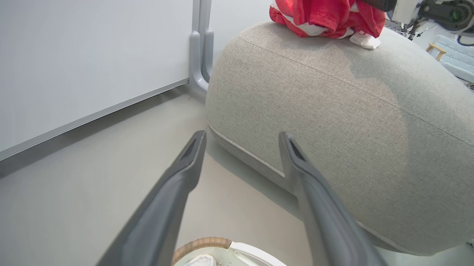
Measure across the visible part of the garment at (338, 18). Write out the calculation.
True size ≈ 20.6 cm
Edge pixels: (269, 12), (384, 23)
Apparent size = √((384 − 269)² + (23 − 12)²) = 116 px
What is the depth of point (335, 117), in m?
0.279
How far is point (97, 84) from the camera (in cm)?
42.3
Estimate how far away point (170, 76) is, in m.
0.597
